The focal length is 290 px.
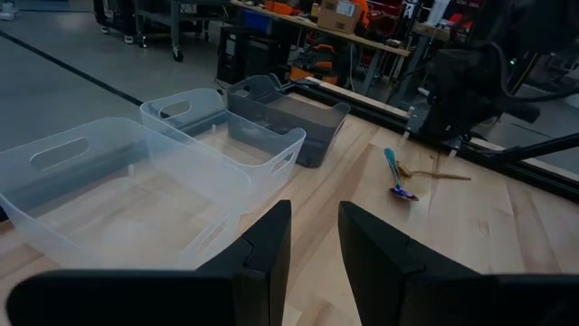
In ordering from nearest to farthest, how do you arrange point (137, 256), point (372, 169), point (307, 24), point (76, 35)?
point (137, 256), point (372, 169), point (307, 24), point (76, 35)

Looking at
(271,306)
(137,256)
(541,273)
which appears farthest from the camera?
(541,273)

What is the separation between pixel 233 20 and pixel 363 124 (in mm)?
3220

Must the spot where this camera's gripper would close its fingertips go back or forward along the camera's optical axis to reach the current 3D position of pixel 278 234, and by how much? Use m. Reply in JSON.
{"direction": "back", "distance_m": 0.032}

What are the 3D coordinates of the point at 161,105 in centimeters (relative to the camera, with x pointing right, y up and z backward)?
(-17.9, 8.3, -40.1)

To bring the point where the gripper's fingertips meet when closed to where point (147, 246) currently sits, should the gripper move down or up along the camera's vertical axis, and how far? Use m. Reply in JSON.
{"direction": "down", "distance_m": 0.062}

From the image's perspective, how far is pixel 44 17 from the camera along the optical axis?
146.51 inches

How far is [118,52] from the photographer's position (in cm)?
324.4

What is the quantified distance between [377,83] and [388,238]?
11.610ft

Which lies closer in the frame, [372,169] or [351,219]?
[351,219]

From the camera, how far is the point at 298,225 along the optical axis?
0.368 metres

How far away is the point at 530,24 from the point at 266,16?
9.959 ft

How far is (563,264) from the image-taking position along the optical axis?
415mm

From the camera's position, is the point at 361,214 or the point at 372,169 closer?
the point at 361,214

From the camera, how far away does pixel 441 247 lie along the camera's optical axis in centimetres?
39.0

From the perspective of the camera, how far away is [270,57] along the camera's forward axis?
2906 millimetres

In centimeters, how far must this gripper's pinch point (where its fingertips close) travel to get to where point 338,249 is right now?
25.6

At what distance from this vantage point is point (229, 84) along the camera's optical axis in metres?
3.122

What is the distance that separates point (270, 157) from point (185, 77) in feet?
9.520

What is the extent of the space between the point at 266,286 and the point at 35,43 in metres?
4.081

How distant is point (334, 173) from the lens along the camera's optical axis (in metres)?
0.487

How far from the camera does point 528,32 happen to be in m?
0.336

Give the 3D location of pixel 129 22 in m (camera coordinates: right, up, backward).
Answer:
(-1.948, 1.730, -3.495)

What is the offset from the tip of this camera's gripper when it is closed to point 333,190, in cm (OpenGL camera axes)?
(5.4, -1.9, -33.7)

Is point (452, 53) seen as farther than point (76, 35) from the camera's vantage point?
No

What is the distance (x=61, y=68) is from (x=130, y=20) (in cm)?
126.3

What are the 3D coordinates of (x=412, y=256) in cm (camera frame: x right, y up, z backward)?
(2.7, -2.0, -6.5)
